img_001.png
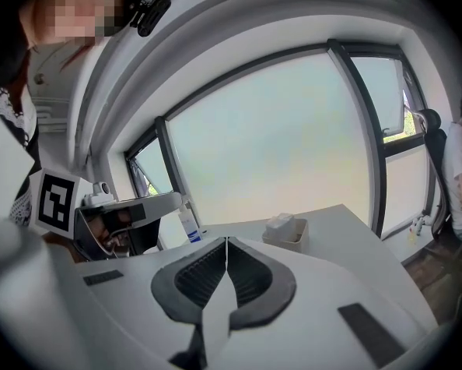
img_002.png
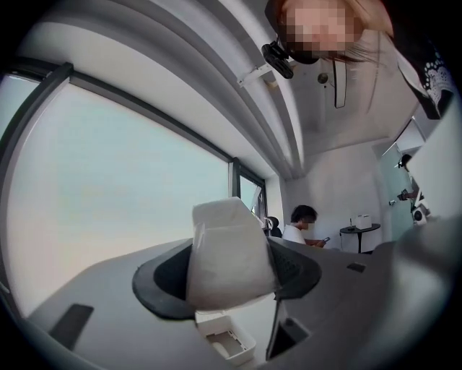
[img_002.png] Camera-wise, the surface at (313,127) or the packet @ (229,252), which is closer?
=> The packet @ (229,252).
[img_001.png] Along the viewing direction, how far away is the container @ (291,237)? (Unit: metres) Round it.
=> 0.33 meters.
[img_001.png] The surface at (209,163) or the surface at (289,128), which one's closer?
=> The surface at (289,128).
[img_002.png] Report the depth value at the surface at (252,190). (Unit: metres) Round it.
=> 1.79 meters.
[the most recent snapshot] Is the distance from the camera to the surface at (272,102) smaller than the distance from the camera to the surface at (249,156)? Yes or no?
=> Yes.
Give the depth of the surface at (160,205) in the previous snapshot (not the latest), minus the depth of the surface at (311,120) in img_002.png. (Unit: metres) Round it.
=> -2.01 meters.
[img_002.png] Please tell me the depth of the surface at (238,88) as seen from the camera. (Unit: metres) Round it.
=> 0.66 meters.
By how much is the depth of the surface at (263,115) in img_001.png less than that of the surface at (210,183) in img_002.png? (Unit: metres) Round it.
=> 0.20 meters.
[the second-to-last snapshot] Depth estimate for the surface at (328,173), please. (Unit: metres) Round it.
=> 0.70 meters.
